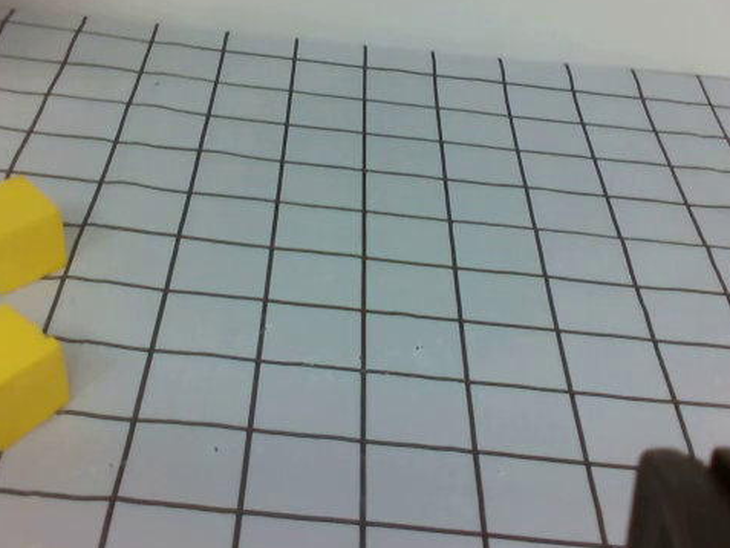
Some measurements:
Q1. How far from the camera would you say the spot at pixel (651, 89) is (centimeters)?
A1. 68.8 cm

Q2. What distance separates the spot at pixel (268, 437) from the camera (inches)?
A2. 15.6 in

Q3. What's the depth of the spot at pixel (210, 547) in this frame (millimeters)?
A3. 355 mm

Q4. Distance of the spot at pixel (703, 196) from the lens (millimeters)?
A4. 592 mm

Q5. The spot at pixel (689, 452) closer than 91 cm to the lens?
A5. yes

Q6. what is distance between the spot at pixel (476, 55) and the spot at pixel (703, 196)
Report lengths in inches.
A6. 7.8 in

